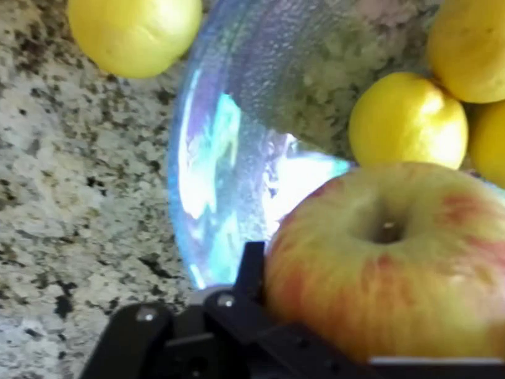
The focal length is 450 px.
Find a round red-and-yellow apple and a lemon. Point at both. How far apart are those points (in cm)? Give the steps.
Round red-and-yellow apple: pixel (405, 266), depth: about 11.4 cm
Lemon: pixel (408, 121), depth: about 22.6 cm
Offset across the image: about 6.8 cm
Depth offset = 22.6 - 11.4 = 11.2 cm
Straight-line distance = sqrt(offset across the image^2 + depth offset^2) = sqrt(6.8^2 + 11.2^2) = 13.1 cm
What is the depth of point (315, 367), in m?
0.085
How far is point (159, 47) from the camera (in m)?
0.221
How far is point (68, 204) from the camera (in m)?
0.315
